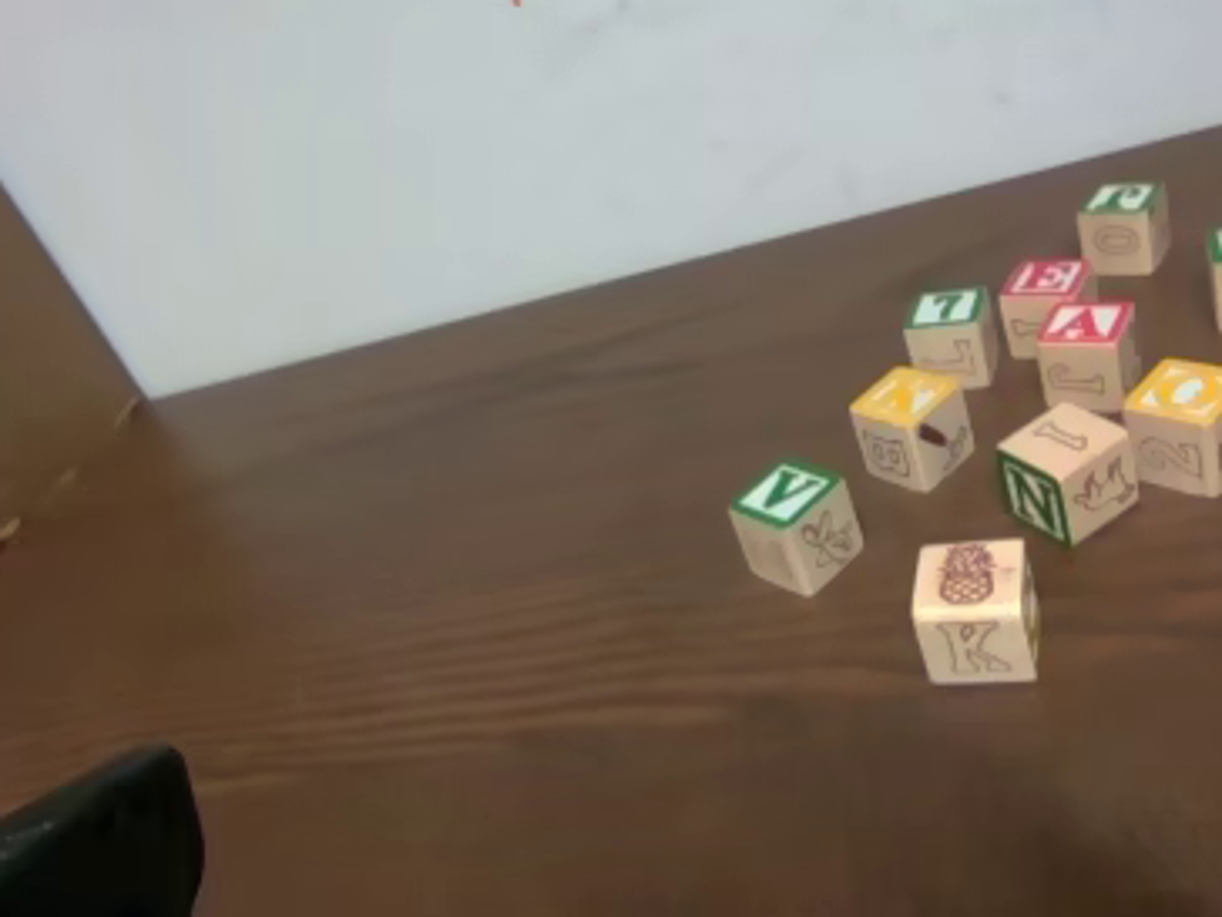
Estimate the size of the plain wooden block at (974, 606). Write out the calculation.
Real span ≈ 4.0 cm
Endpoints: (970, 541), (979, 682)
Span in pixels = √((979 − 970)² + (682 − 541)²) = 141 px
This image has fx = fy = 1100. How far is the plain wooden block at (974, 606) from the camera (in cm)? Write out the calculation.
Distance = focal length × real span / span in pixels = 1100 × 4.0 / 141 = 31.2 cm
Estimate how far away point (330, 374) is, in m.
0.67
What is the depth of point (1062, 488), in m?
0.33
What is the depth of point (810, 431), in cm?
44.8
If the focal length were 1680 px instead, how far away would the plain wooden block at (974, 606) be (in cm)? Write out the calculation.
Distance = focal length × real span / span in pixels = 1680 × 4.0 / 141 = 47.7 cm
